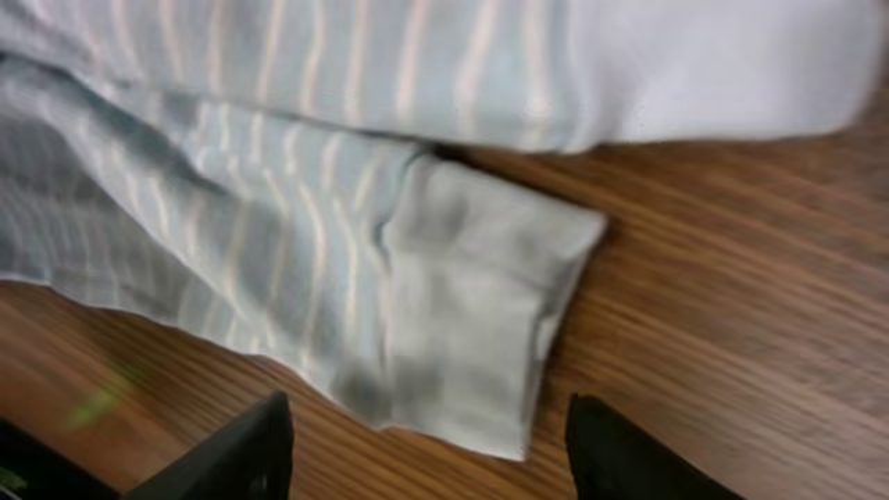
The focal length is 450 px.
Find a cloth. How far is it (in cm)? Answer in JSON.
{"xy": [229, 202], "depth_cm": 10.3}
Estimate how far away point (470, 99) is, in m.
0.064
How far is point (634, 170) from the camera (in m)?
0.078
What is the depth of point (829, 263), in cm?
7.3
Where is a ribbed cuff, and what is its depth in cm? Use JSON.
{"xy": [489, 243], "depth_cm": 8.3}
